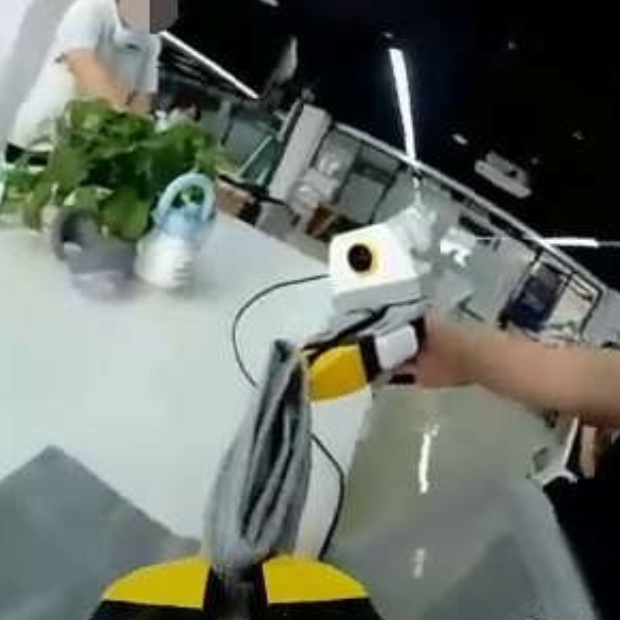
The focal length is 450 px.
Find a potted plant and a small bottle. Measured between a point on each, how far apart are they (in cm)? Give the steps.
Potted plant: at (99, 169), depth ≈ 68.0 cm
Small bottle: at (167, 246), depth ≈ 74.7 cm
Difference across the image ≈ 16.5 cm
Depth difference = 74.7 - 68.0 = 6.7 cm
Total distance = √(difference across the image² + depth difference²) = √(16.5² + 6.7²) = 17.8 cm
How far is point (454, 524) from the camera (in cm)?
33.3
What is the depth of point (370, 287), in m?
0.340
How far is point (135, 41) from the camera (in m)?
1.322
